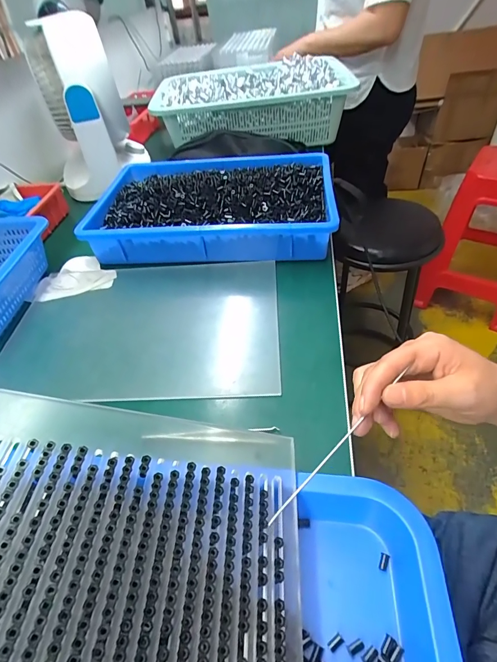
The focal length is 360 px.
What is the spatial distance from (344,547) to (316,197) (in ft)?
1.508

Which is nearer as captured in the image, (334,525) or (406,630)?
(406,630)

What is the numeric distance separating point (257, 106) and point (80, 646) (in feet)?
2.775

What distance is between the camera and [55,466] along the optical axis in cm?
23.3

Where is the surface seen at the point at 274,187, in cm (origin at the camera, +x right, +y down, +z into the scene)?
(3.9, -22.0, 55.5)

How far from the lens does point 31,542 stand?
203 millimetres

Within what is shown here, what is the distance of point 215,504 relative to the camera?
24.1cm

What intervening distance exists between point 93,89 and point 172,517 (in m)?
0.728

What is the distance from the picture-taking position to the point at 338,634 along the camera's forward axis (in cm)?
23.2

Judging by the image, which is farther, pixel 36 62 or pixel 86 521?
pixel 36 62

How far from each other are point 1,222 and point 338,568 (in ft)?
1.985

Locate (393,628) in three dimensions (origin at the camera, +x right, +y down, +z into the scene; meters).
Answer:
(0.093, 0.190, 0.231)

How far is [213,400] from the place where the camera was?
371 millimetres

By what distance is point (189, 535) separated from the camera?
0.738 feet

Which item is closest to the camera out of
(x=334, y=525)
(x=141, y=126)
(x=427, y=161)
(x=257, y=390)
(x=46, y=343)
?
(x=334, y=525)

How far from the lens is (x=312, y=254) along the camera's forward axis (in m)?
0.513

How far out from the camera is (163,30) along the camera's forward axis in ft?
4.636

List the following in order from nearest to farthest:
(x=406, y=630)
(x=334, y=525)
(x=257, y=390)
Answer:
(x=406, y=630)
(x=334, y=525)
(x=257, y=390)

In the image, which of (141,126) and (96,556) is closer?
(96,556)

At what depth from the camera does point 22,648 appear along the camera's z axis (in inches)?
6.87

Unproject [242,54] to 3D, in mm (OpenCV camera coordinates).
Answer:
(-20, -878, 1147)

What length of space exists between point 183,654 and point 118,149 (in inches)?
32.47

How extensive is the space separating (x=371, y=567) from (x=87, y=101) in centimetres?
76.2
